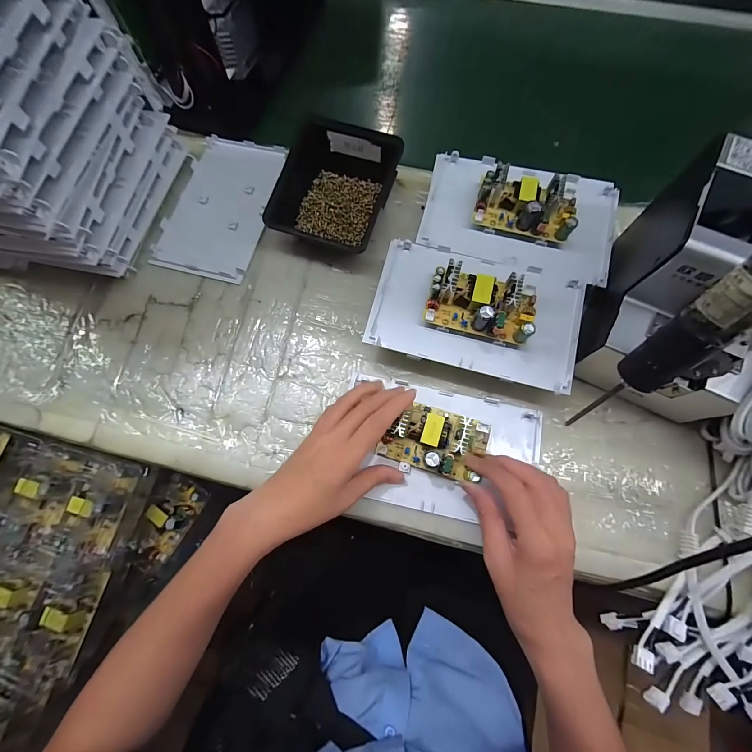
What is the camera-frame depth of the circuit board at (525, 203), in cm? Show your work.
Opposite edges: (474, 205), (578, 223)
Real span across the line of sight ≈ 10.8 cm
Span in the image = √((578 − 474)² + (223 − 205)²) = 106 px
Focal length ≈ 350 px
Depth = focal length × real span ÷ span in the image = 350 × 10.8 ÷ 106 = 35.7 cm
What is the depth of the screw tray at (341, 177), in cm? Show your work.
Opposite edges: (351, 124), (312, 241)
Real span across the line of sight ≈ 14.4 cm
Span in the image = √((351 − 312)² + (241 − 124)²) = 123 px
Depth = focal length × real span ÷ span in the image = 350 × 14.4 ÷ 123 = 41.0 cm
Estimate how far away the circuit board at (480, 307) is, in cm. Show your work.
Opposite edges: (430, 287), (536, 313)
Real span across the line of sight ≈ 10.3 cm
Span in the image = √((536 − 430)² + (313 − 287)²) = 109 px
Depth = focal length × real span ÷ span in the image = 350 × 10.3 ÷ 109 = 33.1 cm
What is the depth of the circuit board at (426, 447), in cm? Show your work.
Opposite edges: (386, 432), (485, 453)
Real span across the line of sight ≈ 9.5 cm
Span in the image = √((485 − 386)² + (453 − 432)²) = 101 px
Depth = focal length × real span ÷ span in the image = 350 × 9.5 ÷ 101 = 32.9 cm
